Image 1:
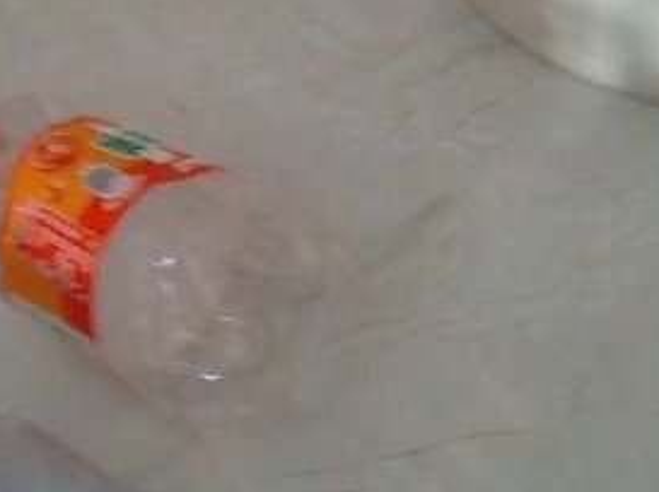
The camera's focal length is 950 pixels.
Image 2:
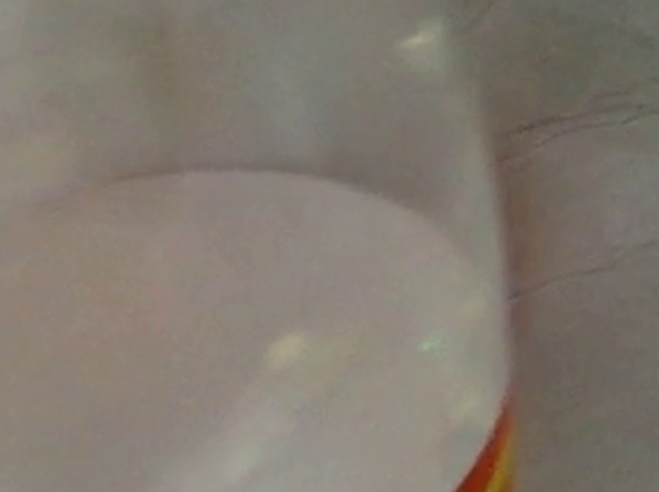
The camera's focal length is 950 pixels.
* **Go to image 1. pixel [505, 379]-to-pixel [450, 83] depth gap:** 0.05 m
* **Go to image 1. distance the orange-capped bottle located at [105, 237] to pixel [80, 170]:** 0.02 m
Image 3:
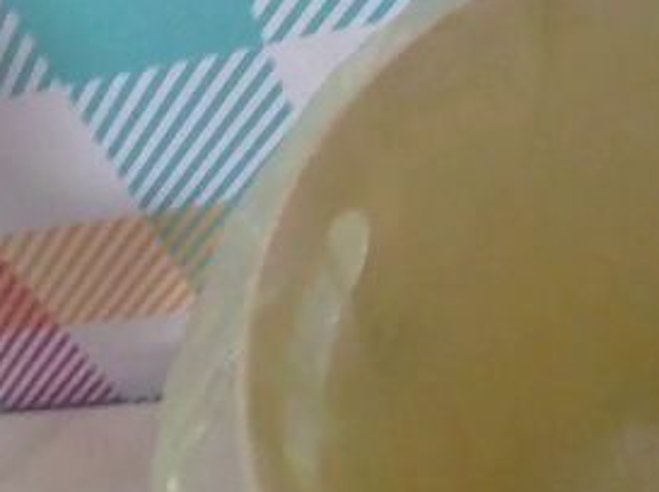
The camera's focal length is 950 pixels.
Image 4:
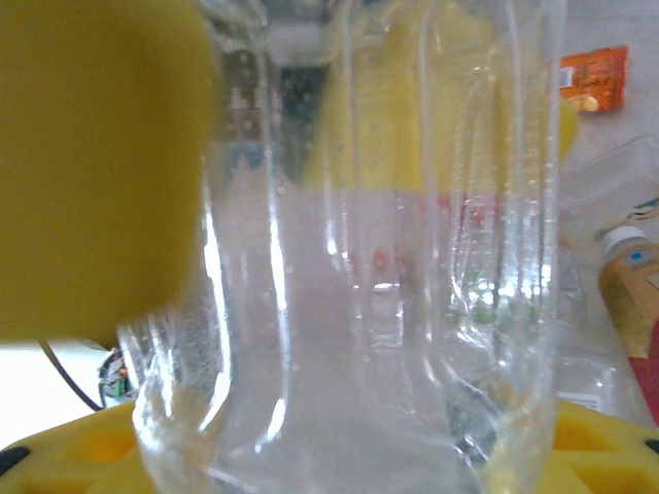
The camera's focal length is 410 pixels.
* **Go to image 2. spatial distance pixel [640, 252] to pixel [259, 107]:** 0.04 m
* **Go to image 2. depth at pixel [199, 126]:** 0.09 m
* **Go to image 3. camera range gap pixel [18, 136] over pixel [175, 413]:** 0.17 m
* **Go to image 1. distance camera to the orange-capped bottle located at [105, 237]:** 0.22 m
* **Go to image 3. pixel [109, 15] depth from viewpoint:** 0.34 m
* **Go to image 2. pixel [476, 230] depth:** 0.09 m
